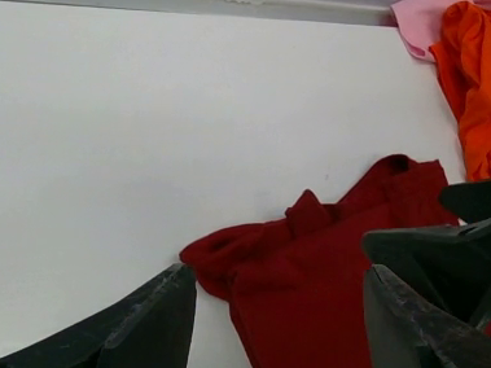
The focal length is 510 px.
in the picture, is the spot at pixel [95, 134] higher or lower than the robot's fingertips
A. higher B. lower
A
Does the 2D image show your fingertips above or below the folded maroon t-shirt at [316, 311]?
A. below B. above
B
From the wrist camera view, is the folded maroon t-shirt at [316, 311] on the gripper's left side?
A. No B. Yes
A
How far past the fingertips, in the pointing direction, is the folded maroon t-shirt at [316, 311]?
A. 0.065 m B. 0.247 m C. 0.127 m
C
